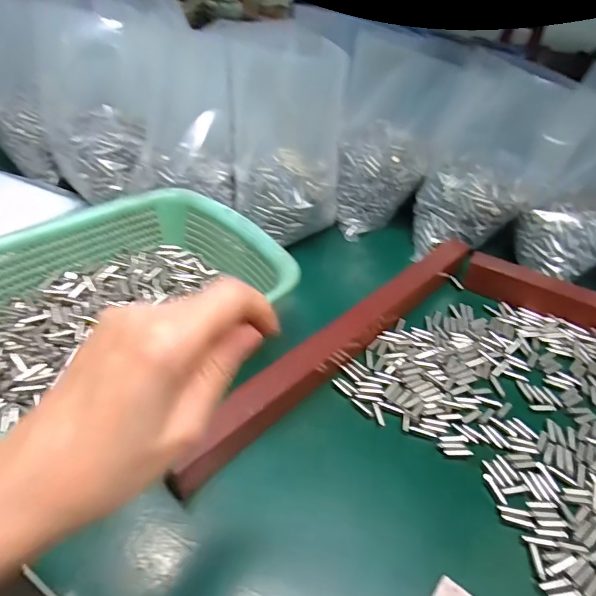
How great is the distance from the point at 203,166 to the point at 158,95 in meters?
0.087

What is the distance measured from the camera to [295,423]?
34.6 centimetres

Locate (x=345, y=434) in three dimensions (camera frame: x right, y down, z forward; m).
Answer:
(0.038, 0.111, 0.350)

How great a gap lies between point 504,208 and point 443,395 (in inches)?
9.75

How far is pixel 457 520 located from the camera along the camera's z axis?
0.307 meters

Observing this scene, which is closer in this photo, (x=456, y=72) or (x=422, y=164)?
(x=456, y=72)

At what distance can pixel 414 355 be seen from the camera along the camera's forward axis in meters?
0.408

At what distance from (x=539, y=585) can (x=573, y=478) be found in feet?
0.299

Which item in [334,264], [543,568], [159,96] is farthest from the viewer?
[334,264]

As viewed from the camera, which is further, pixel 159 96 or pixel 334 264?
pixel 334 264

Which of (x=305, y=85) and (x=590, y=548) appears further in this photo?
(x=305, y=85)

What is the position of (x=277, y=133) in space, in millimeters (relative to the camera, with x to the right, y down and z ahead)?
(-25, -200, 524)

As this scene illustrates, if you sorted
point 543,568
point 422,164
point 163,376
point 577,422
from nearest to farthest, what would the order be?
point 163,376 → point 543,568 → point 577,422 → point 422,164

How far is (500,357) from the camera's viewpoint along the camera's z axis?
0.413m

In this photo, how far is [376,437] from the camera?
350 mm

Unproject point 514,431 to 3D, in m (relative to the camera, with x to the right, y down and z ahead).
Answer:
(0.178, 0.110, 0.355)

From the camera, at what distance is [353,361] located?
0.401 metres

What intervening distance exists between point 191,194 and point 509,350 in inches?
14.23

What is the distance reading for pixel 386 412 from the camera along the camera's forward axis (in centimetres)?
36.4

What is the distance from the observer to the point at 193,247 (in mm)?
496

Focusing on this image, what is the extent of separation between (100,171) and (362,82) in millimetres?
343

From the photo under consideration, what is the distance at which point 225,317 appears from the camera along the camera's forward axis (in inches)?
6.76

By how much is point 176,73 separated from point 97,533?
0.440 metres
